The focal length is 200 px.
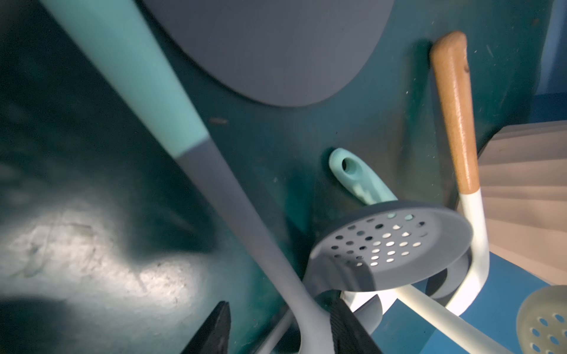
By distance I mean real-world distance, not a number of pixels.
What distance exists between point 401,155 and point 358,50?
0.096 m

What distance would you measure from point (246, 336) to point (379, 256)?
109 millimetres

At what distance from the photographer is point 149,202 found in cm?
8.6

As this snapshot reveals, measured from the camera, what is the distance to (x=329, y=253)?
125mm

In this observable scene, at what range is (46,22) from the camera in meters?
0.058

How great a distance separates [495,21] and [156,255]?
308 millimetres

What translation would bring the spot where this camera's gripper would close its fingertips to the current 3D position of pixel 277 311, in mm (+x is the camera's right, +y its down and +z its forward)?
(-2, 36, 58)

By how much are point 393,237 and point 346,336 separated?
6.5 centimetres

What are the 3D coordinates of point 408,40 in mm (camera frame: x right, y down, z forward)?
(85, -93, 131)

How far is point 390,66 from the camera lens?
0.429 feet

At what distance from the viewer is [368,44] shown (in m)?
0.112

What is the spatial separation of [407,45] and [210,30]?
0.130 meters

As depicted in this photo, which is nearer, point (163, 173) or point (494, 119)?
point (163, 173)

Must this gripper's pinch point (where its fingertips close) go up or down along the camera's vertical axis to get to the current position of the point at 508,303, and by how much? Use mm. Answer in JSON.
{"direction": "down", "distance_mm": 195}

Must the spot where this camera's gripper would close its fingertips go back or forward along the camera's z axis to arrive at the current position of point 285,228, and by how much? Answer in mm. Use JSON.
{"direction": "forward", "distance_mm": 35}

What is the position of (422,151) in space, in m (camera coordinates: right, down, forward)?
(0.134, -0.035, 0.185)

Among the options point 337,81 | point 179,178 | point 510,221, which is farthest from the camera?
point 510,221

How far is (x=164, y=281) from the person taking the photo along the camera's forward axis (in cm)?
10.1

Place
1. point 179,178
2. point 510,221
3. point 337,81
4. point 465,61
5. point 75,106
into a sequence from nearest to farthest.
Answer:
point 75,106
point 179,178
point 337,81
point 465,61
point 510,221

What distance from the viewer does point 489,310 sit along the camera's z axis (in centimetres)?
47.4

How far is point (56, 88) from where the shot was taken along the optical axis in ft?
0.204

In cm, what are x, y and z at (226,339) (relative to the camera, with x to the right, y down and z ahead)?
(-2.4, 6.2, 8.9)

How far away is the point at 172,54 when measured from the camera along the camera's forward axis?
2.90 inches

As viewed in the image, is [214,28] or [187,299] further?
[187,299]

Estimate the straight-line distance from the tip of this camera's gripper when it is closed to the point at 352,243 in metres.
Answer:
0.053

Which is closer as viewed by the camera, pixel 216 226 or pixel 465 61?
pixel 216 226

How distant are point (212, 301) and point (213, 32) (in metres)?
0.127
